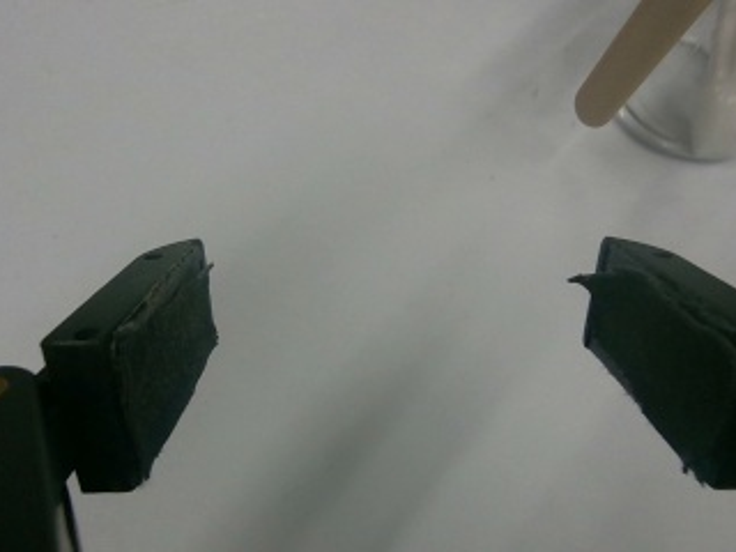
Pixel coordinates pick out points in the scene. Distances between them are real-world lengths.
measured distance the spot at x=93, y=339 to the spot at x=520, y=251: 16 centimeters
depth at the spot at x=21, y=205: 18 centimeters
the spot at x=93, y=339 camera distance: 7 centimeters
the spot at x=700, y=415 depth from viewpoint: 7 centimeters
the spot at x=148, y=106 camera range: 21 centimeters
measured depth of the spot at x=631, y=516: 16 centimeters
the spot at x=520, y=251 z-depth: 20 centimeters
camera range to the spot at x=288, y=493: 15 centimeters
